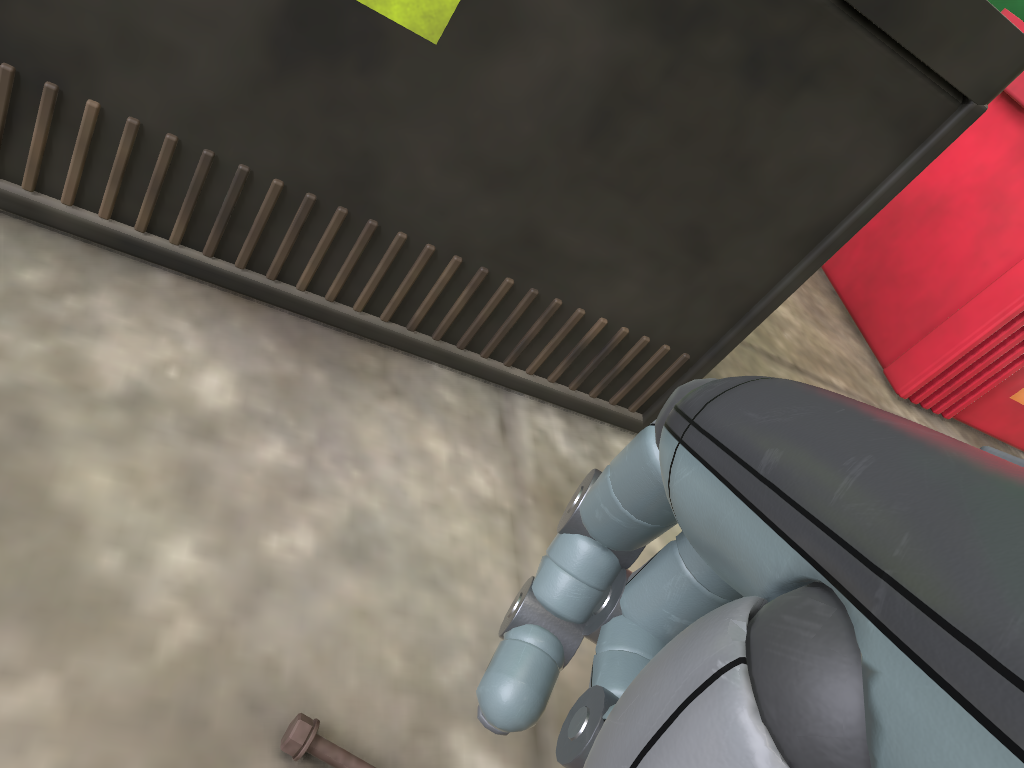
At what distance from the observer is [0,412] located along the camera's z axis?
207 millimetres

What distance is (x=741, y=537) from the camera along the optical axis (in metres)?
0.103

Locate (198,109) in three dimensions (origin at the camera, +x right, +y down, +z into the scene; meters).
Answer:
(-0.093, -0.081, 0.234)

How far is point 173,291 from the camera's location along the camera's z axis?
0.876 ft

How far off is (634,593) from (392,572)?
0.297 ft

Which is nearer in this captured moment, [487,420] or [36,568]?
[36,568]

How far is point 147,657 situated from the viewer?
0.188 metres

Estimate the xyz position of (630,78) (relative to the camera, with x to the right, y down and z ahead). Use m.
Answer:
(0.036, -0.093, 0.242)

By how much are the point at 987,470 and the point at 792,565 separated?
0.023 m

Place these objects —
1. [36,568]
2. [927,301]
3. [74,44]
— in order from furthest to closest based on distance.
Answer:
[927,301]
[74,44]
[36,568]

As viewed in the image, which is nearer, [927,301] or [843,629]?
[843,629]

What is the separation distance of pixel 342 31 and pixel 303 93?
22mm

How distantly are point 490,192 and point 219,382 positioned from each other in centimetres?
10.8

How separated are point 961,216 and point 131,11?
0.582m

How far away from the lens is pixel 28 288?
0.775 feet

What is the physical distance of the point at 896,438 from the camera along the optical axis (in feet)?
0.312

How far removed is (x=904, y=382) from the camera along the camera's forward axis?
58.7cm

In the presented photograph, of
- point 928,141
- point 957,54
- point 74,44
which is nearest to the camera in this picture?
point 74,44

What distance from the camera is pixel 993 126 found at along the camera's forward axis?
593 millimetres

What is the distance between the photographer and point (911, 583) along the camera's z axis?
0.244ft

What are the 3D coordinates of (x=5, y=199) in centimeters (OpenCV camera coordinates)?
(-15.7, -5.7, 24.5)

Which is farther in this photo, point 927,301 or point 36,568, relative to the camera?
point 927,301

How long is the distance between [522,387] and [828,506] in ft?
0.802
